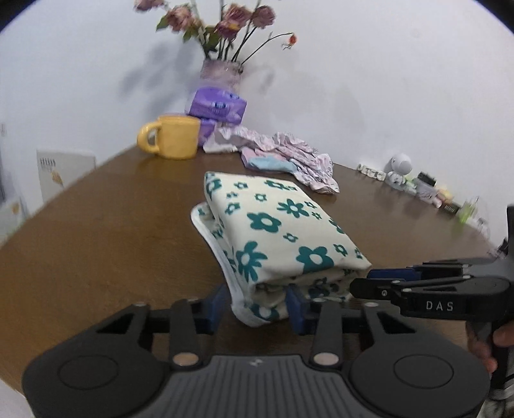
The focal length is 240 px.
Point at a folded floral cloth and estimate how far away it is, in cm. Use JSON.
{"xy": [283, 231], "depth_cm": 19.0}
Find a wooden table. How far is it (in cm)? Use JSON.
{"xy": [106, 209], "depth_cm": 26.6}
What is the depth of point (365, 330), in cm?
8.1
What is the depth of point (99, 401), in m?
0.04
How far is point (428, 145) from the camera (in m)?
0.73
